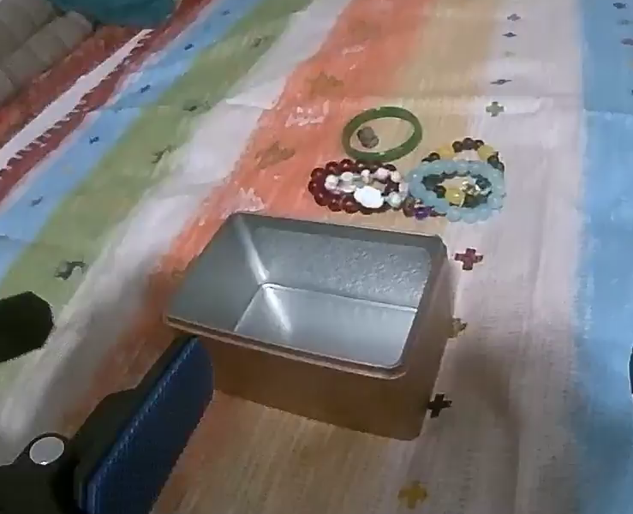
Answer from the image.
<question>How far apart are the point at (x=432, y=260) and the point at (x=86, y=202) in real space, point to point, in centimetres?</question>
<answer>around 37.4 cm</answer>
<question>Distance of the point at (x=432, y=260) from the lens, in centimetres?</question>
<answer>around 27.3 cm</answer>
<question>I want to know how far the point at (x=612, y=470) is from the camera. Use centimetres.</question>
<answer>around 21.8 cm</answer>
<question>What's the distance from my viewpoint to the point at (x=458, y=249), in centimetres?</question>
<answer>around 35.6 cm</answer>
<question>At what distance from the camera does the point at (x=575, y=0) appear, in centimetres?</question>
<answer>around 57.1 cm</answer>
